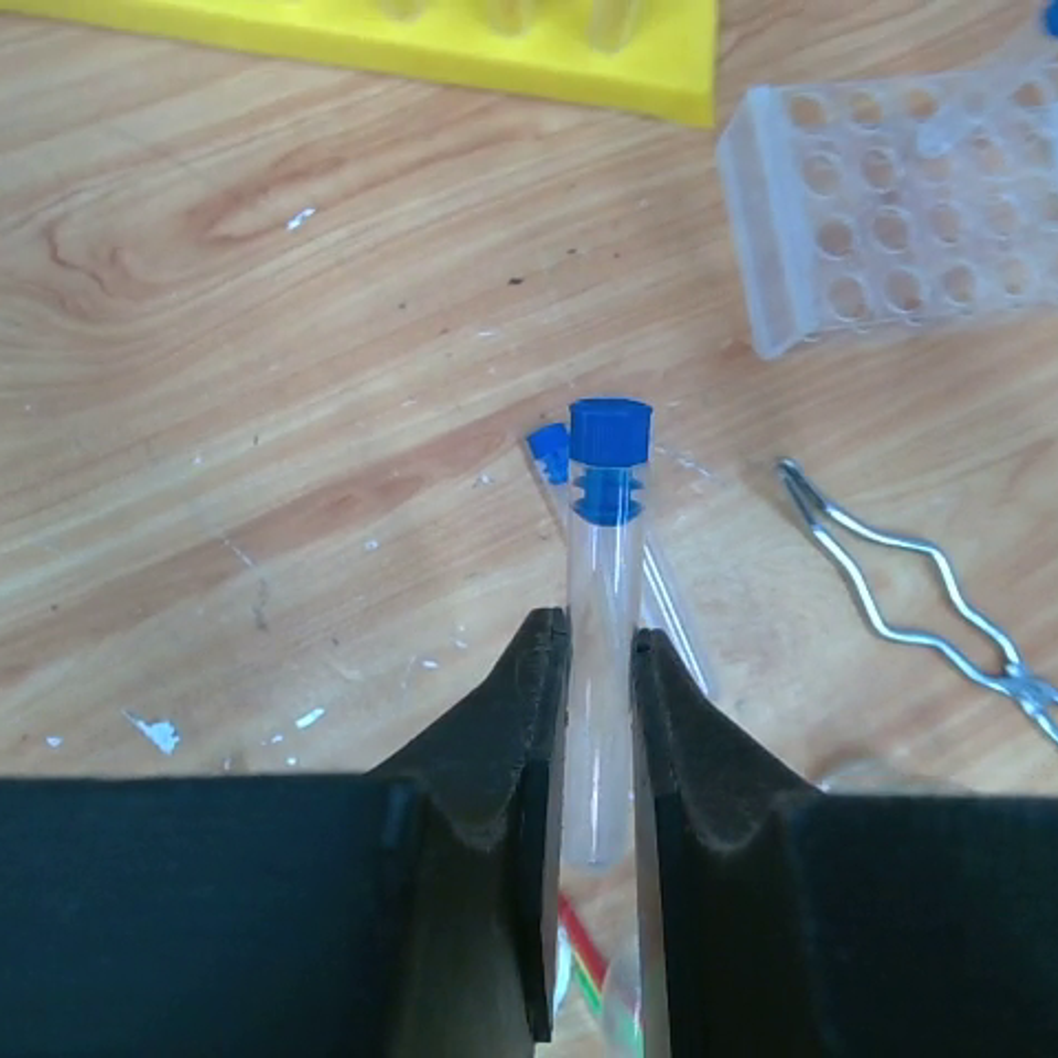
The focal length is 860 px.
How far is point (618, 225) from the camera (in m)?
0.28
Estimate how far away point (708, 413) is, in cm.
28.1
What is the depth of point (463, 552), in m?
0.27
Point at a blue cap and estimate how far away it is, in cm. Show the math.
Pixel: (609, 424)
Endpoints: (571, 434), (649, 434)
Span in pixels = 649 - 571 = 78 px
Actual span ~ 1.2 cm
Depth = focal length * actual span / span in pixels = 860 * 1.2 / 78 = 13.2 cm
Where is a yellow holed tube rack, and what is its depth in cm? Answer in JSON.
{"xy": [640, 56], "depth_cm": 27.2}
